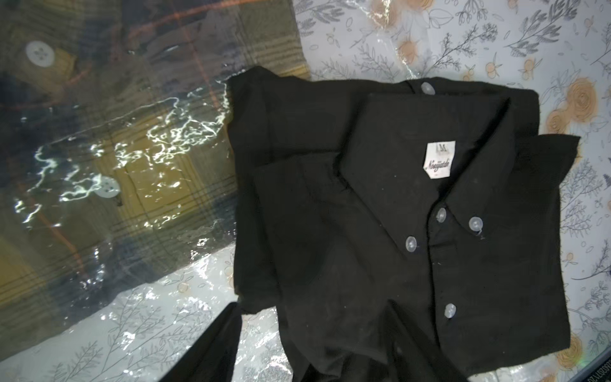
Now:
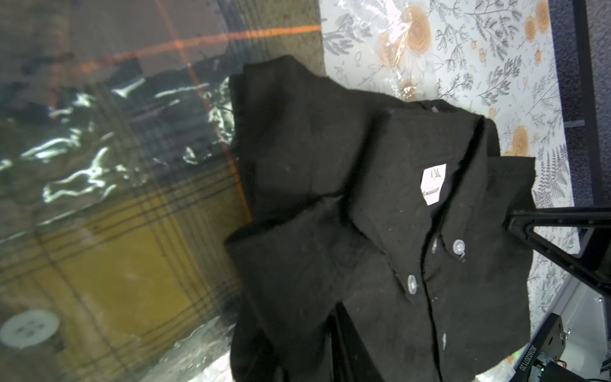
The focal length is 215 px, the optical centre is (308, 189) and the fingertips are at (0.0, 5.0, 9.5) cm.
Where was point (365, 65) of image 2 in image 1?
[356, 28]
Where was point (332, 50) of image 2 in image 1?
[322, 19]
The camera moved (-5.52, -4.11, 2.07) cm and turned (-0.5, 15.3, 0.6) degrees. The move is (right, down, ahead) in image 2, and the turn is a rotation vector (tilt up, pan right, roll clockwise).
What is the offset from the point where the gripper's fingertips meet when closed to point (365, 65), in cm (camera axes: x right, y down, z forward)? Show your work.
In image 1: (356, 28)
Lens distortion: small
Without the rotation = (356, 28) rotated by (0.5, -15.3, -0.6) degrees = (296, 28)
Shift in x = 296 − 365 = -69 px
Pixels from centre = 296 − 308 = -12 px
Depth = (focal length × move right − pixels from centre × move ahead) ÷ shift = (215 × (-5.52) − (-12) × 2.07) ÷ (-69) = (-1186.8 − (-24.84)) ÷ (-69) = -1161.96 ÷ (-69) = 16.8 cm
Right of the camera ≈ 4.4 cm
Down from the camera ≈ -9.1 cm
From the fingertips = (right, down, depth) − fingertips = (4.4, -9.1, 16.8) − (0.0, 5.0, 9.5) = (4.4, -14.1, 7.3) cm
Between the fingers? no
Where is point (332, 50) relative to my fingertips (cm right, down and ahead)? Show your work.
In image 1: (322, 19)
Lens distortion: small
Without the rotation = (322, 19) rotated by (0.5, -15.3, -0.6) degrees = (262, 13)
Shift in x = 262 − 332 = -70 px
Pixels from centre = 262 − 308 = -46 px
Depth = (focal length × move right − pixels from centre × move ahead) ÷ shift = (215 × (-5.52) − (-46) × 2.07) ÷ (-70) = (-1186.8 − (-95.22)) ÷ (-70) = -1091.58 ÷ (-70) = 15.6 cm
Right of the camera ≈ 1.7 cm
Down from the camera ≈ -9.5 cm
From the fingertips = (right, down, depth) − fingertips = (1.7, -9.5, 15.6) − (0.0, 5.0, 9.5) = (1.7, -14.5, 6.1) cm
Between the fingers? no
